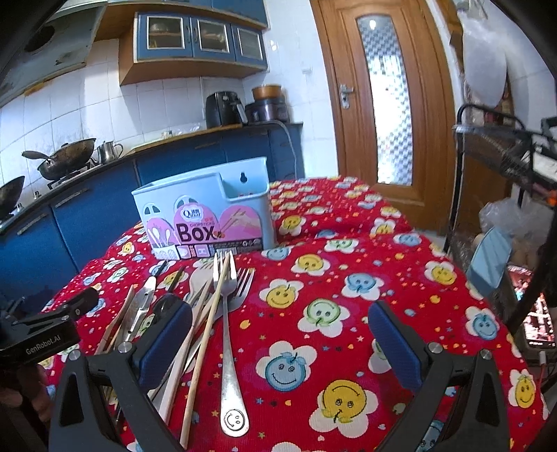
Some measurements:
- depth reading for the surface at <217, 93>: 42.1 inches
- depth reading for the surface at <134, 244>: 13.7 inches
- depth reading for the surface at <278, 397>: 4.0 inches
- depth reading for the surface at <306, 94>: 51.7 inches
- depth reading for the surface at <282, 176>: 56.4 inches
